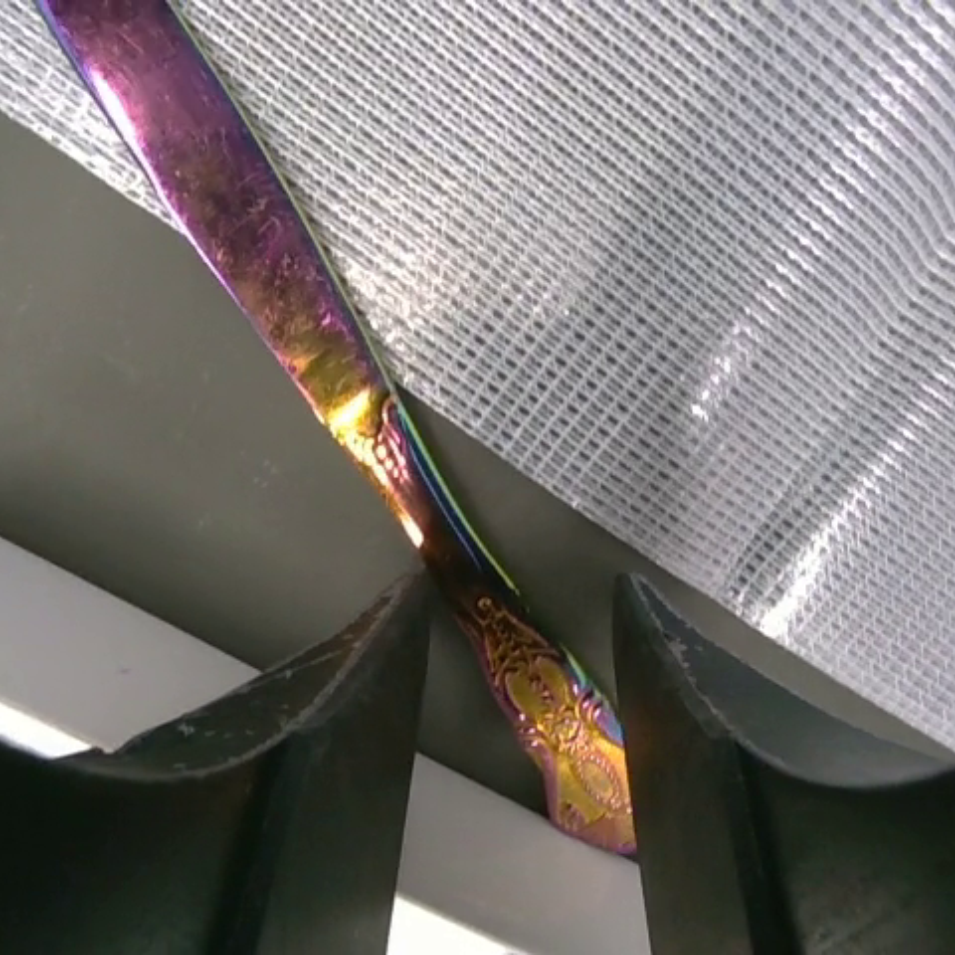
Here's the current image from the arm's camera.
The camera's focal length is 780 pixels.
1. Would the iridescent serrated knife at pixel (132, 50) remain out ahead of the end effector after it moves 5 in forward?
No
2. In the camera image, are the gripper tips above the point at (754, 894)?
Yes
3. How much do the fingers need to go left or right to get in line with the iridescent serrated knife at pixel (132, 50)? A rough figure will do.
Left 0.06 m
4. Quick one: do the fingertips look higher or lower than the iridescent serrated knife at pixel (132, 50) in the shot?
Lower
